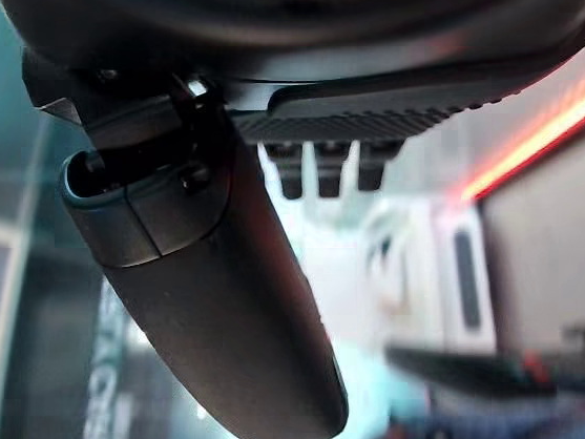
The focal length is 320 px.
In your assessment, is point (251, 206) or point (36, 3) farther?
point (251, 206)

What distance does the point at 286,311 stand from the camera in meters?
0.071

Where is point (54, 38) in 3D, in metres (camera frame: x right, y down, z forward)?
(-0.036, -0.027, 0.049)

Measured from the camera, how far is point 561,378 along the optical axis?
0.243 metres

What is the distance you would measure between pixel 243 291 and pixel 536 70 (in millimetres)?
68

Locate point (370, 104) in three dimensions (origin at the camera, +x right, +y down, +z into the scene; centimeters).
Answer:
(1.5, -2.2, 6.3)

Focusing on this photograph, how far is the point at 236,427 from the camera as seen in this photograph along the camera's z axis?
8.3 centimetres

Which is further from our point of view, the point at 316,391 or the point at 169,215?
the point at 316,391

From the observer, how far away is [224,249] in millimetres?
62

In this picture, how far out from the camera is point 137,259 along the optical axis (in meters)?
0.060

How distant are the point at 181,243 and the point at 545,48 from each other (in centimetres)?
7.3

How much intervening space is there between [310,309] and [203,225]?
3.6 centimetres

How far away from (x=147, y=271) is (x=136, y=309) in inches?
0.43

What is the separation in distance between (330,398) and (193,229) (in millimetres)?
66

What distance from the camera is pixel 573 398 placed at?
231mm

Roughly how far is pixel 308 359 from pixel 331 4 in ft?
0.240

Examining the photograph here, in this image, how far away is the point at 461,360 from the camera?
303mm

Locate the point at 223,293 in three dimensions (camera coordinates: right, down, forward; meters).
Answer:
(-0.014, 0.016, 0.065)

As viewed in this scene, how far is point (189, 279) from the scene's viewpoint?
0.063m

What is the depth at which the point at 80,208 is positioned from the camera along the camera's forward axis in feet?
0.186
